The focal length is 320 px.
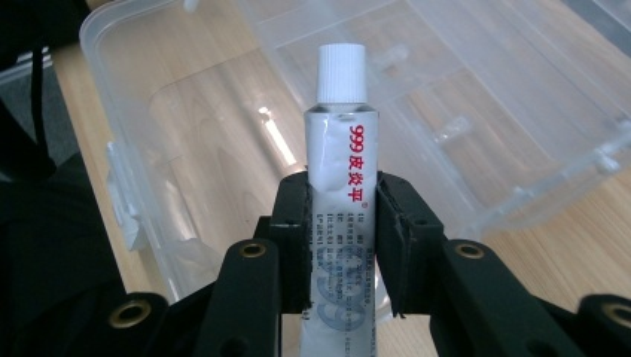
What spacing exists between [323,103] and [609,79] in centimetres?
45.3

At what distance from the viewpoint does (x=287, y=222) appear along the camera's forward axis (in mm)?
77

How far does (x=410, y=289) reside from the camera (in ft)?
0.25

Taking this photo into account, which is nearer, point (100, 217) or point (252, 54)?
point (100, 217)

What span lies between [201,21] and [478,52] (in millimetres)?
343

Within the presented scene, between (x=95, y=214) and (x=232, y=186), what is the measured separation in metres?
0.14

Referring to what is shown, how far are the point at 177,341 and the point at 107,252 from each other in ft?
0.97

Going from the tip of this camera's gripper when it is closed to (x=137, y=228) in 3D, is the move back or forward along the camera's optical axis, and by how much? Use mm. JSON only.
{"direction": "forward", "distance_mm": 110}

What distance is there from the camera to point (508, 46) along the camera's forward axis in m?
0.39

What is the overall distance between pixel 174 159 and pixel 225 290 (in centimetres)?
30.1

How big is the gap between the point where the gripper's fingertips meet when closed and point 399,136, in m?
0.25

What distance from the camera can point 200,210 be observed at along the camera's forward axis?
0.31 m

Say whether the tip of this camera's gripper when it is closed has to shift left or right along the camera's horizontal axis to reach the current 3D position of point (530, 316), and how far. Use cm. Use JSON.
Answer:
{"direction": "right", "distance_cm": 2.6}

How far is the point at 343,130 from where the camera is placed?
0.290 feet

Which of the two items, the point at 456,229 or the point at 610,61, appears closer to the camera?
the point at 456,229

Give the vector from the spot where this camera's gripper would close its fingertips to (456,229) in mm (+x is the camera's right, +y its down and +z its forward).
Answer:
(124, 42, 191)

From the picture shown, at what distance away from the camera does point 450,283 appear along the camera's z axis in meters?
0.07

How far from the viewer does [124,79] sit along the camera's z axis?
0.32 m

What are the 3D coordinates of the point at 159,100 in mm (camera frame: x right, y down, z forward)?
(-172, -86, 357)

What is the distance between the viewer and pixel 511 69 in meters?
0.38

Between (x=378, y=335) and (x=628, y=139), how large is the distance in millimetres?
334

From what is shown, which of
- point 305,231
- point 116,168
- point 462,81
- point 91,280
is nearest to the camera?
point 305,231

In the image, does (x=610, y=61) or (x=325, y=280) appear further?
(x=610, y=61)

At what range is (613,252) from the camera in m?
0.30

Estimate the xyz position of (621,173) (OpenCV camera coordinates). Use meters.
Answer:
(0.314, -0.005, 0.330)

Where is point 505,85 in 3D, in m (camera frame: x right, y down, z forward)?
(0.220, -0.107, 0.371)

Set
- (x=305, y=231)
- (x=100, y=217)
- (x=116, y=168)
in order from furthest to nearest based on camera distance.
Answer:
1. (x=100, y=217)
2. (x=116, y=168)
3. (x=305, y=231)
